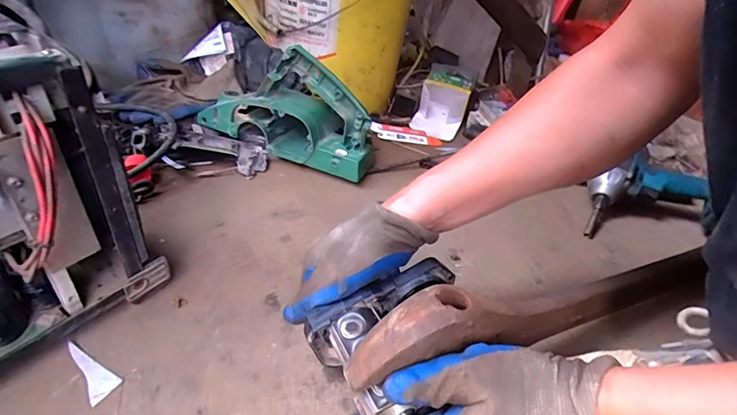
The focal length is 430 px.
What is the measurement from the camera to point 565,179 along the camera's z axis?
1.133 ft

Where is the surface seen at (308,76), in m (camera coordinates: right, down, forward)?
(-0.087, -0.191, 0.622)

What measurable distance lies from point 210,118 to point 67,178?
36.9cm

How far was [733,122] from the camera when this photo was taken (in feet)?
0.652

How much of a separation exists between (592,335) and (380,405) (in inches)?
11.89

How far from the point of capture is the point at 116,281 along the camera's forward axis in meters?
0.425

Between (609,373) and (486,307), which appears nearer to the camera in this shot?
(609,373)

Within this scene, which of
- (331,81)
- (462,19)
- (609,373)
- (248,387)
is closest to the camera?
(609,373)

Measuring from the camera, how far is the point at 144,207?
54.9cm

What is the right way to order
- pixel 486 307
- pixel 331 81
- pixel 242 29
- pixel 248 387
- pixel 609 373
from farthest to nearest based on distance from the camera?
pixel 242 29 > pixel 331 81 > pixel 248 387 > pixel 486 307 > pixel 609 373

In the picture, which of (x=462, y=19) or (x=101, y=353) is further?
(x=462, y=19)

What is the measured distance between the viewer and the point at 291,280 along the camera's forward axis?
47.1 centimetres

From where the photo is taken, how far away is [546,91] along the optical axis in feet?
1.163

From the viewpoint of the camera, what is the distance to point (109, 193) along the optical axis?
35.2 centimetres

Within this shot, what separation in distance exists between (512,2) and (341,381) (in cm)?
67.3

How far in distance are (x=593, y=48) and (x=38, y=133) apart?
1.357 feet

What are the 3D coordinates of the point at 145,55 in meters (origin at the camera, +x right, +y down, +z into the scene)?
(-0.372, -0.253, 0.713)

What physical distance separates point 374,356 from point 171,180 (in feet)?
1.457

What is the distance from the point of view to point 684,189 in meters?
0.628

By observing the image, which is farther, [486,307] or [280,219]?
[280,219]

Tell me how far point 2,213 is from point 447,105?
0.696 meters

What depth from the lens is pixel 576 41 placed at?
1069mm

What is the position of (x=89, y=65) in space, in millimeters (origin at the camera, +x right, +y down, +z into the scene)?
(-447, -228, 684)
